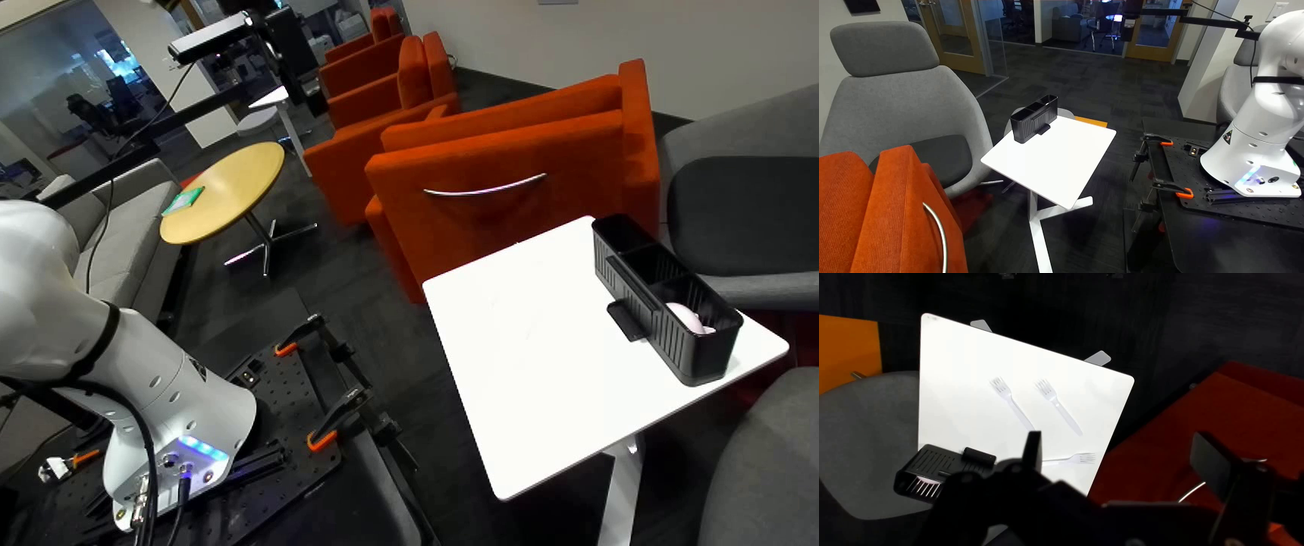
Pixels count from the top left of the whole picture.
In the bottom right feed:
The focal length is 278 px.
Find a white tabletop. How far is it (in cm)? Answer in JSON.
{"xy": [951, 387], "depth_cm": 58.9}
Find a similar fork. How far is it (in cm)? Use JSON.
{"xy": [1067, 417], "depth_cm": 62.7}
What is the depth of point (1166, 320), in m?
1.203
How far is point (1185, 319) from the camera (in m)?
1.204
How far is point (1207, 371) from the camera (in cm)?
128.1
